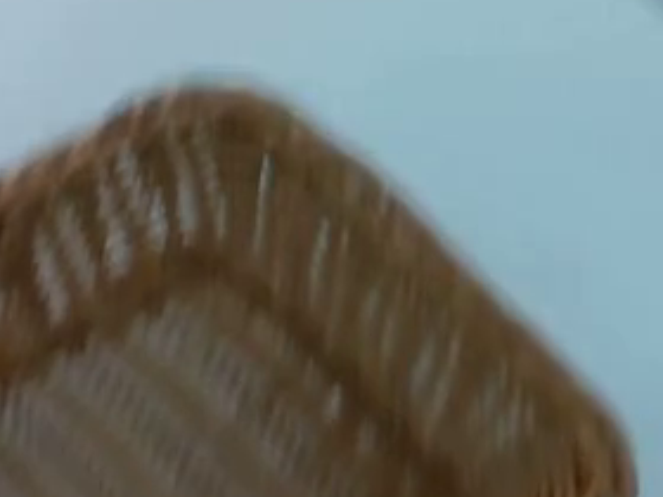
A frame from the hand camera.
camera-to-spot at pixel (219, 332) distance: 60.4 cm
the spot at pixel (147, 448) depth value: 57.1 cm
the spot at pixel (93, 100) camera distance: 70.0 cm
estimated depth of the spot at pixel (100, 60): 71.6 cm
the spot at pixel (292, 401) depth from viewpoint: 58.5 cm
